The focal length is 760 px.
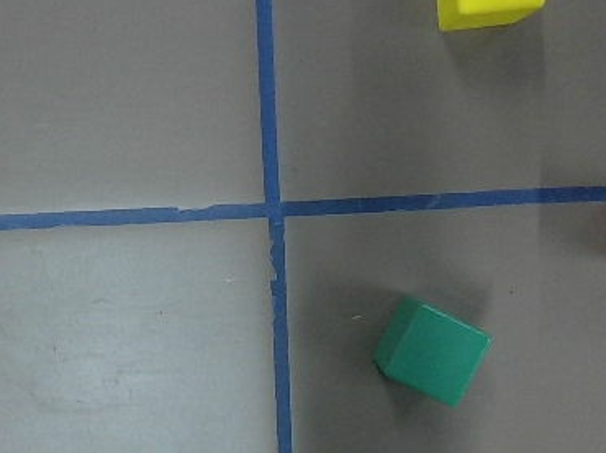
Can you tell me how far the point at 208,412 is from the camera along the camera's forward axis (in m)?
0.507

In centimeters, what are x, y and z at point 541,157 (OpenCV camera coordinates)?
(15.4, -4.4, 51.0)

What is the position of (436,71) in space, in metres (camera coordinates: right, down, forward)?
(0.084, -0.099, 0.501)

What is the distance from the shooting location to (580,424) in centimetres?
52.4

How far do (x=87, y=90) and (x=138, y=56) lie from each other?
0.130 ft

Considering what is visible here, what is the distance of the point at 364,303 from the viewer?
0.508 meters

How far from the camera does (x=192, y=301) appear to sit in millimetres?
500

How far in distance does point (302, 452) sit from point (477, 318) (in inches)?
5.88

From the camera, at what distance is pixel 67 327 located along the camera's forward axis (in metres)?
0.496

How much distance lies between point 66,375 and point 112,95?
0.621 feet

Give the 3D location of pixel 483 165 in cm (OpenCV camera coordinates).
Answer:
(11.7, -3.9, 50.7)

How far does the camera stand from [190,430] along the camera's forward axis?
1.661ft

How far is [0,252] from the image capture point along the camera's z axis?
0.490 m

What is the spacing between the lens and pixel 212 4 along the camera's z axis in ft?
1.603

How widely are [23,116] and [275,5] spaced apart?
177 mm

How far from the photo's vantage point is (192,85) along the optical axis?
0.491 m

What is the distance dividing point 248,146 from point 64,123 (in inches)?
4.72

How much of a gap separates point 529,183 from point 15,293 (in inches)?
13.66
